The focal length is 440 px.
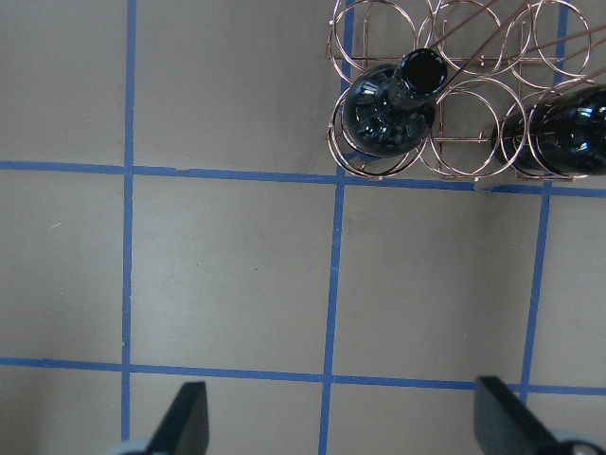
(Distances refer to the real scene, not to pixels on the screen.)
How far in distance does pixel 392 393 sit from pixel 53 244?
442mm

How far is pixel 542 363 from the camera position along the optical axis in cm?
52.5

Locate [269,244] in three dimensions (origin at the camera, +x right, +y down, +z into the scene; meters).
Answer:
(-0.046, 0.023, 0.512)

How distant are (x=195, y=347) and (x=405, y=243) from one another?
280mm

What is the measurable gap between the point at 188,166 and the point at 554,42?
43.2 centimetres

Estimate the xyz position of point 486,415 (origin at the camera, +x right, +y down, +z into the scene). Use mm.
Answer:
(55, 60, 136)

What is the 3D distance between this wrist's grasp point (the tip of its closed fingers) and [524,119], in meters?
0.350

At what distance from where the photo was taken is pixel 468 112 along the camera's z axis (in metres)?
0.492

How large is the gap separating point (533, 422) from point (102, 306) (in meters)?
0.512

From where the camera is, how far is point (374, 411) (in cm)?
53.4

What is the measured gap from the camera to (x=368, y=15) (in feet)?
1.584

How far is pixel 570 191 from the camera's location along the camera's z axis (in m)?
0.502

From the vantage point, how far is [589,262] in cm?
51.1

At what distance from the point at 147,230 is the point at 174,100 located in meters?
0.154

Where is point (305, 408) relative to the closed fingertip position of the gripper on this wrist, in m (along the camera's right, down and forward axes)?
(-0.015, 0.164, 0.375)

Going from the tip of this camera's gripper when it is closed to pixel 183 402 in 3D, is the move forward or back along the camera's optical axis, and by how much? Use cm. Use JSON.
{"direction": "back", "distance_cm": 3.2}

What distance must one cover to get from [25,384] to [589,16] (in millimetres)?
790

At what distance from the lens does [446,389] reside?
530 millimetres

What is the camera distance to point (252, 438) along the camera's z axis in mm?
540

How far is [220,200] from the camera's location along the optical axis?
1.664 ft

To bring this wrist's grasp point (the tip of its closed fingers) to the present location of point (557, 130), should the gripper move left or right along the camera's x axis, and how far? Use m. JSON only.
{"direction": "right", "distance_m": 0.194}

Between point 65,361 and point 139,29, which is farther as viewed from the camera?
point 65,361

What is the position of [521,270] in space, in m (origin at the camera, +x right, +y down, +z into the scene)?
(0.249, 0.054, 0.513)
